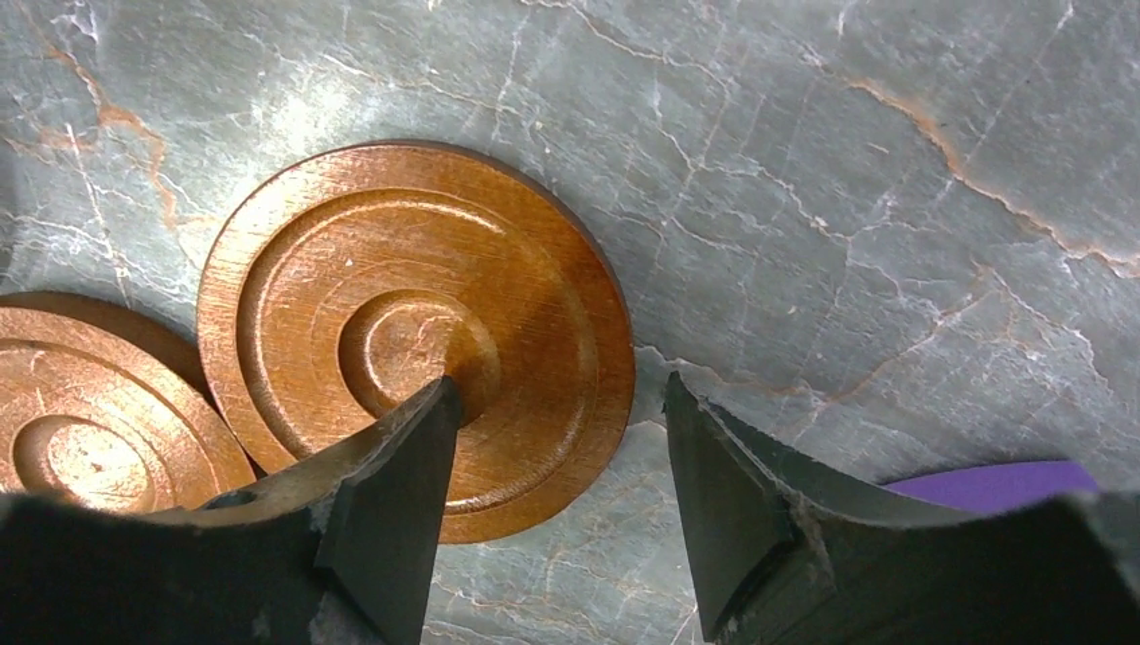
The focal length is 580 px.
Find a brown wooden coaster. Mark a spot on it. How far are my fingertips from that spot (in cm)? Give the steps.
Where the fingertips would meet: at (560, 390), depth ~ 15.0 cm
Brown wooden coaster: at (405, 269), depth ~ 13.7 cm
Ahead = object depth - fingertip depth = 13.7 - 15.0 = -1.3 cm
Right of the fingertips ~ -3.7 cm
Down from the fingertips ~ -3.0 cm
Distance = sqrt(ahead**2 + right**2 + down**2) = sqrt((-1.3)**2 + (-3.7)**2 + (-3.0)**2) = 4.9 cm
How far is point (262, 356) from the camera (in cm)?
14.8
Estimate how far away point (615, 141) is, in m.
0.13
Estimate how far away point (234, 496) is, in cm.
7.7
